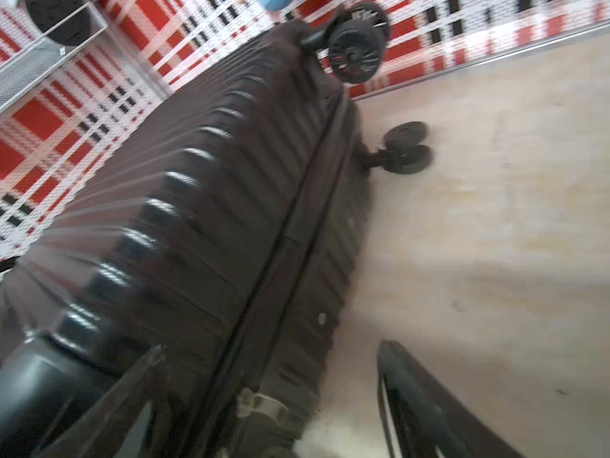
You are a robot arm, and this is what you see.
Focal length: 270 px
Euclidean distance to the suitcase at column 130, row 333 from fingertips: 71mm
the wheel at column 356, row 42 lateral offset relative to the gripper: 77mm right
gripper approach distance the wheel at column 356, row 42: 226mm
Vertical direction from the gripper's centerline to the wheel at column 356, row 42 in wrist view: up
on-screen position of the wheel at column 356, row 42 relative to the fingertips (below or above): above
